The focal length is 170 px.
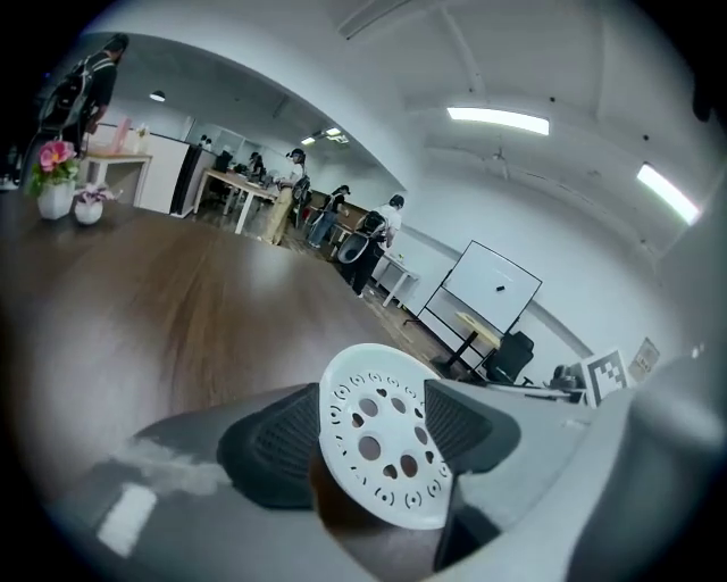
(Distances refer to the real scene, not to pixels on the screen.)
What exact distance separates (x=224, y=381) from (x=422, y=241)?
132.57 inches

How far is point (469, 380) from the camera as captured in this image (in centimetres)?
207.5

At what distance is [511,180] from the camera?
2015 mm

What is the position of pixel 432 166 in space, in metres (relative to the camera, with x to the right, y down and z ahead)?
(1.317, -2.752, 2.991)

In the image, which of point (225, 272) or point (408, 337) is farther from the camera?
point (408, 337)

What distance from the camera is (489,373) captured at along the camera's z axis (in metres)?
1.688

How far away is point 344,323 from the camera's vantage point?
1.113 feet

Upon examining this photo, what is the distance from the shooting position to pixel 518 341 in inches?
72.42

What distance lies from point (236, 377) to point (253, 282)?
0.201 m

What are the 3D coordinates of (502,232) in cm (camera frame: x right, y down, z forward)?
(203.9, -98.7, 215.5)

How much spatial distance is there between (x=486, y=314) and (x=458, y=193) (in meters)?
2.177

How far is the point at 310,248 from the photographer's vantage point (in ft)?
11.388

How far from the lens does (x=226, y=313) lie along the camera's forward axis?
0.642ft

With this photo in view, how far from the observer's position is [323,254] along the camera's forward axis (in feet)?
11.760

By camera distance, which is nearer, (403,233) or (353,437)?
(353,437)

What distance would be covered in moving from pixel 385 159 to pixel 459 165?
147.7 cm

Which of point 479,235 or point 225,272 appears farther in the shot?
point 479,235
